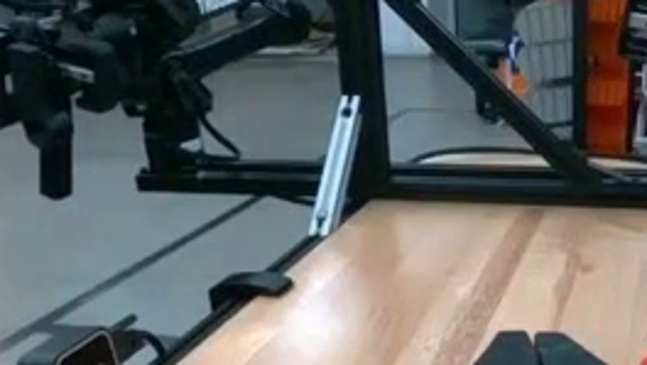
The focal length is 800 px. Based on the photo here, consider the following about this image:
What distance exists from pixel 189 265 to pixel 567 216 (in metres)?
2.49

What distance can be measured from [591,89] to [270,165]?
2226mm

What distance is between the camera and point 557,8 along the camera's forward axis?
3.02 meters

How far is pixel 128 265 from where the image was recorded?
10.252 feet

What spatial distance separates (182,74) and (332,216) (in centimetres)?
25.4

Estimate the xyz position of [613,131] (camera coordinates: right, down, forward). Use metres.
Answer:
(1.061, -0.190, 2.805)

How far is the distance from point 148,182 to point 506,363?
35.40 inches

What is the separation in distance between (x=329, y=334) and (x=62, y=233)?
3.21 m

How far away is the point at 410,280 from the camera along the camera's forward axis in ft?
2.00

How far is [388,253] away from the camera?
2.193 ft

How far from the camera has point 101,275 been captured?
3.03 metres

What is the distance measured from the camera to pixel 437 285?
1.945ft

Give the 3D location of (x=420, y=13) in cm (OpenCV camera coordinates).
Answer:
(9.7, -16.3, 78.1)

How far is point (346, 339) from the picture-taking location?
1.723 feet

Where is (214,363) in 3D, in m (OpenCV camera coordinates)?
(-0.067, 0.115, 0.515)

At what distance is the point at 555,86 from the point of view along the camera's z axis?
3066 millimetres

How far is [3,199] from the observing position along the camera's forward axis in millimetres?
4085
